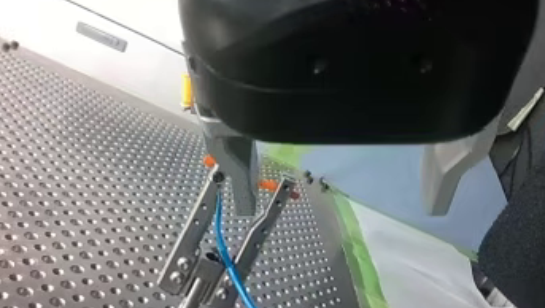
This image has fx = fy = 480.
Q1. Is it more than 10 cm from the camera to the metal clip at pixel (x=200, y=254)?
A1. yes

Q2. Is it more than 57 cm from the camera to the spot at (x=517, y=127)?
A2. yes

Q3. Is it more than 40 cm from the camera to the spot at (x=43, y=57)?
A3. yes

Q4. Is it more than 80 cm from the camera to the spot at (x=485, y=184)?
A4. yes

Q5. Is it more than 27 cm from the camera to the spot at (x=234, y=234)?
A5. yes

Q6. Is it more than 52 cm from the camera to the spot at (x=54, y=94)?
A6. yes

